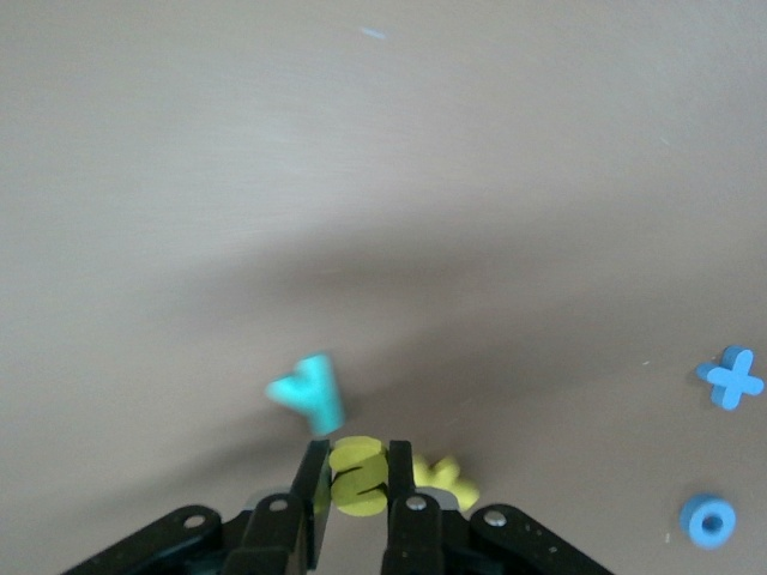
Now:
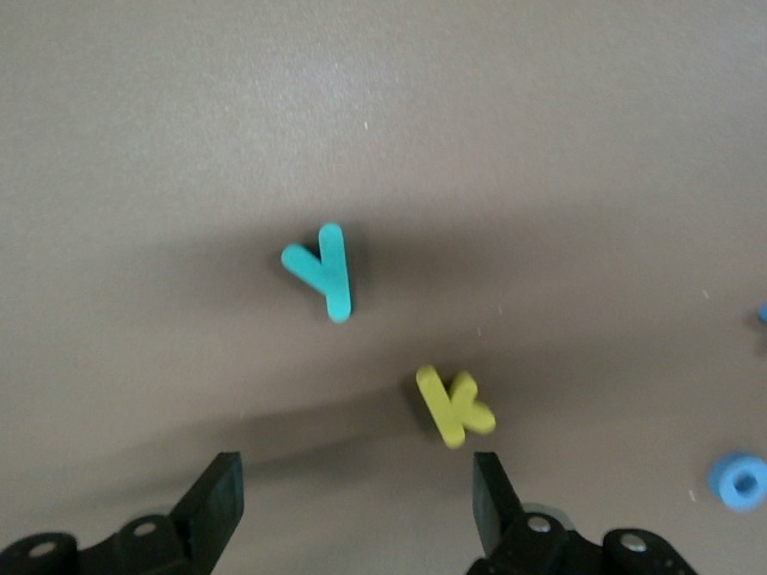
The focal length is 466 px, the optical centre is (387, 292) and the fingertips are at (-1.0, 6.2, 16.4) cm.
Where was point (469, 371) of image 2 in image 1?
[453, 455]
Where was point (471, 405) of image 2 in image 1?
[455, 481]
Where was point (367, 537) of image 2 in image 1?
out of view
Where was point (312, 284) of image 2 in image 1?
[298, 407]
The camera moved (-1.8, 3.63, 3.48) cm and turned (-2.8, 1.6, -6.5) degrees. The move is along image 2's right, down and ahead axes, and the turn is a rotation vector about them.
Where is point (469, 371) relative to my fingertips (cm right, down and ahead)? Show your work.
In image 1: (453, 455)
Lens distortion: small
With the camera's turn undone = (453, 455) rotated by (2.8, -1.6, 6.5) degrees = (422, 435)
Parallax in y = 435 − 371 = 64 px
Pixels from centre = 435 − 292 = 143 px
Depth = (focal length × move down − pixels from centre × move ahead) / parallax = (466 × 3.63 − 143 × 3.48) / 64 = (1691.58 − 497.64) / 64 = 1193.94 / 64 = 18.7 cm
Right of the camera = (x − centre x) × depth / focal length = (469 − 387) × 18.7 / 466 = 3.3 cm
Down from the camera = (y − centre y) × depth / focal length = (371 − 292) × 18.7 / 466 = 3.2 cm
From the fingertips = (right, down, depth) − fingertips = (3.3, 3.2, 18.7) − (-1.0, 6.2, 16.4) = (4.3, -3.0, 2.3) cm
Between the fingers? no
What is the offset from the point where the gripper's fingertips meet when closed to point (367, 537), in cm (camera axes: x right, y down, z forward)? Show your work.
In image 1: out of view, so can't triangulate
Depth by eye ≈ 19.8 cm
Right of the camera = (x − centre x) × depth / focal length = (367 − 387) × 19.8 / 466 = -0.8 cm
Down from the camera = (y − centre y) × depth / focal length = (537 − 292) × 19.8 / 466 = 10.4 cm
From the fingertips = (right, down, depth) − fingertips = (-0.8, 10.4, 19.8) − (-1.0, 6.2, 16.4) = (0.2, 4.2, 3.4) cm
Between the fingers? no
